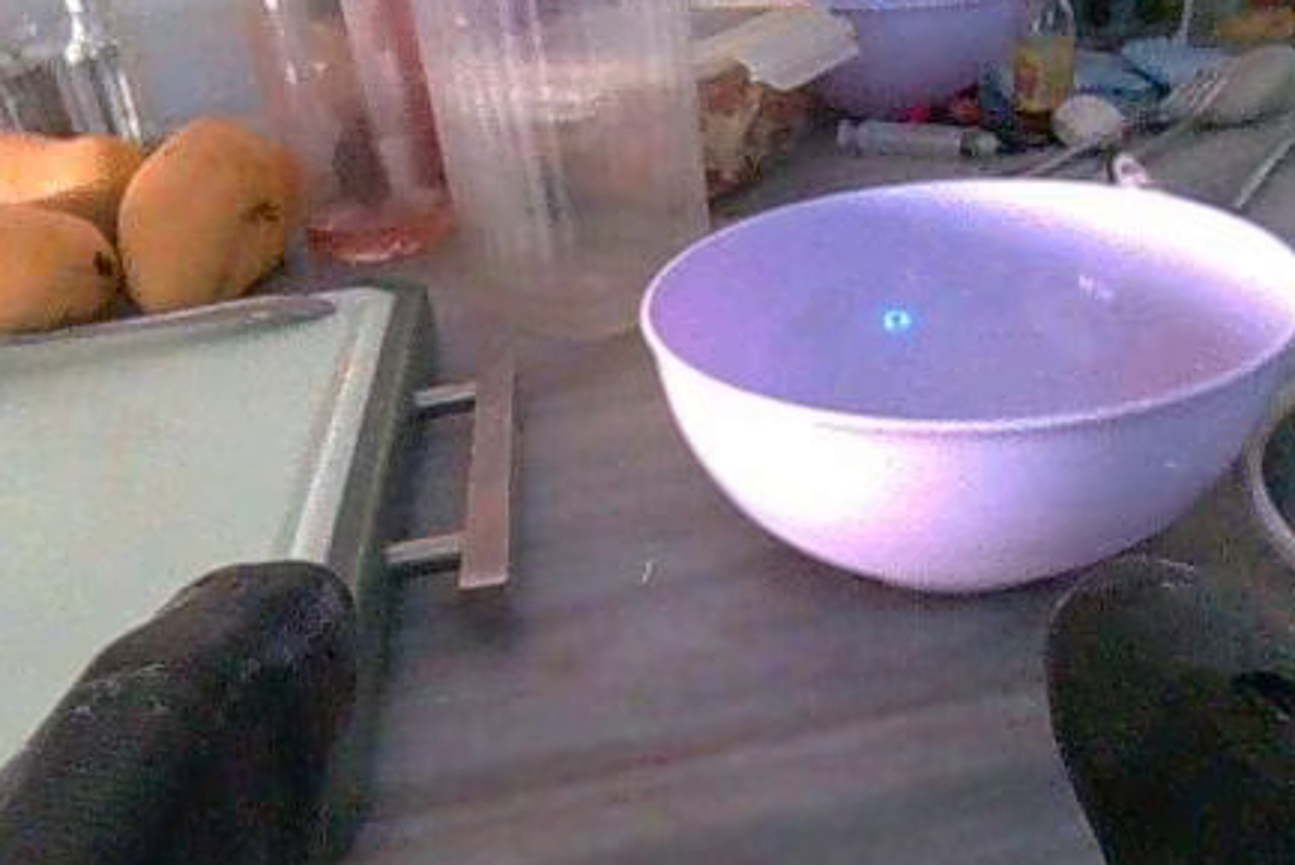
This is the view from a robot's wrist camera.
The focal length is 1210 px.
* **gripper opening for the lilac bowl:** 11.6 cm
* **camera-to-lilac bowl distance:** 30.6 cm
